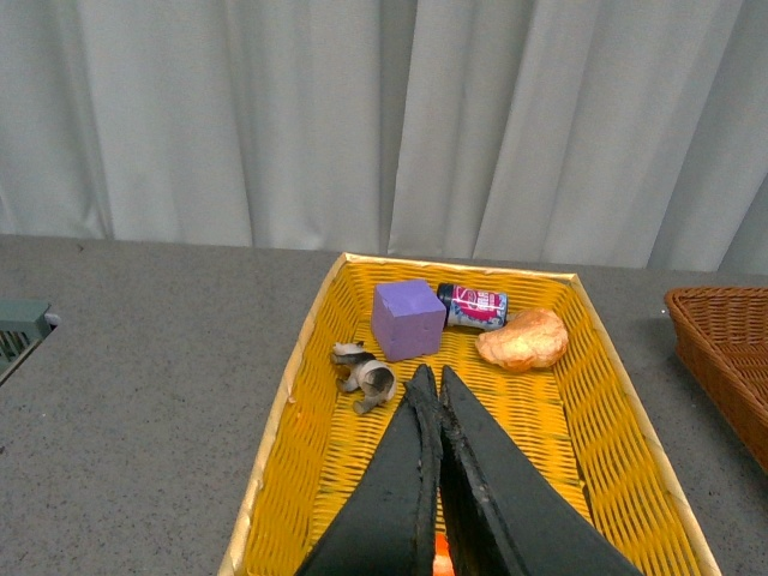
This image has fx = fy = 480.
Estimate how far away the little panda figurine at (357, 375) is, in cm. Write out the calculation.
Physical size ≈ 4.4 cm
Opposite edges: (340, 388), (377, 361)
Apparent size = √((377 - 340)² + (388 - 361)²) = 46 px
Distance from the camera = focal length × physical size / apparent size = 480 × 4.4 / 46 = 45.9 cm
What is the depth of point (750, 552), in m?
0.351
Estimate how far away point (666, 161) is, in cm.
62.1
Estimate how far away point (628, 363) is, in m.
0.525
